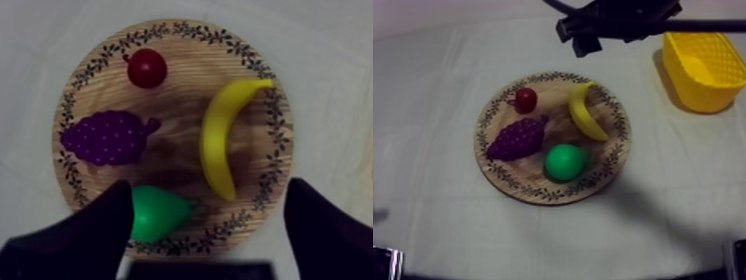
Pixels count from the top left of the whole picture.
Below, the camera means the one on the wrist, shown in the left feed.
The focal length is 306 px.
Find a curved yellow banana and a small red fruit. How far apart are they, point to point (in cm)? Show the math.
Curved yellow banana: pixel (219, 138), depth ≈ 32.9 cm
Small red fruit: pixel (147, 67), depth ≈ 33.2 cm
Offset across the image ≈ 11.4 cm
Depth offset = 33.2 - 32.9 = 0.3 cm
Total distance = √(offset across the image² + depth offset²) = √(11.4² + 0.3²) = 11.4 cm
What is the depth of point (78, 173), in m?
0.349
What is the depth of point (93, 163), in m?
0.322
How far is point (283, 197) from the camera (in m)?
0.360
